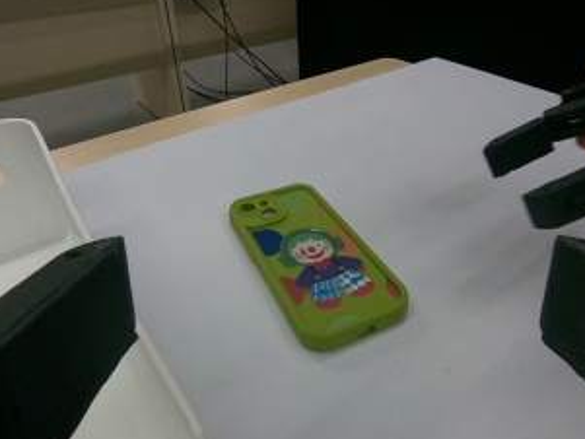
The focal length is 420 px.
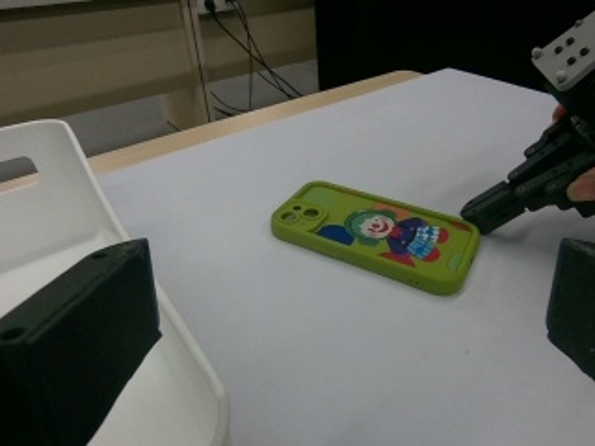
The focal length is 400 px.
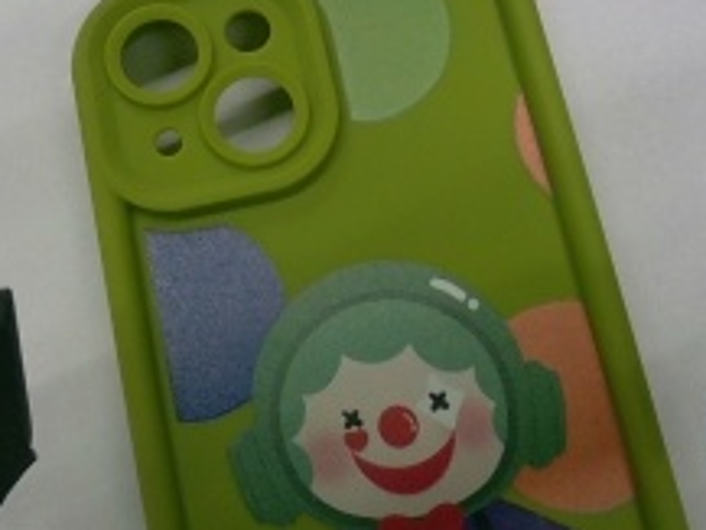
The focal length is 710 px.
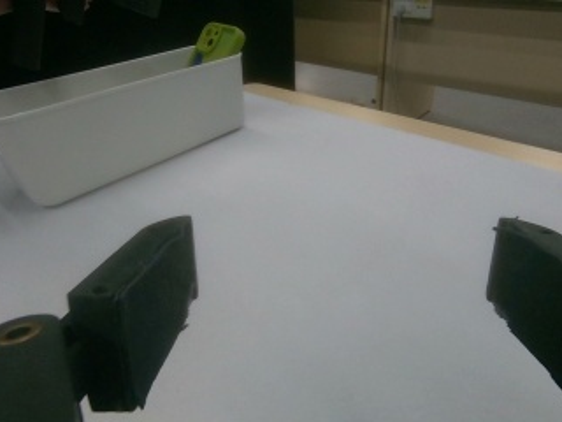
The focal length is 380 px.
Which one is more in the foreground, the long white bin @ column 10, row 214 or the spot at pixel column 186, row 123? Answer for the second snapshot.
long white bin @ column 10, row 214
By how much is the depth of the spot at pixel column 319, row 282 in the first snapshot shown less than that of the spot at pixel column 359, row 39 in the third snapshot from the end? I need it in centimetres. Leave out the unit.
118.3
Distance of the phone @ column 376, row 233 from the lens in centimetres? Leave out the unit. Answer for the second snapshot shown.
29.8
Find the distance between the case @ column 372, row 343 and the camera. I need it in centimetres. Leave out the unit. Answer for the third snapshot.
10.6
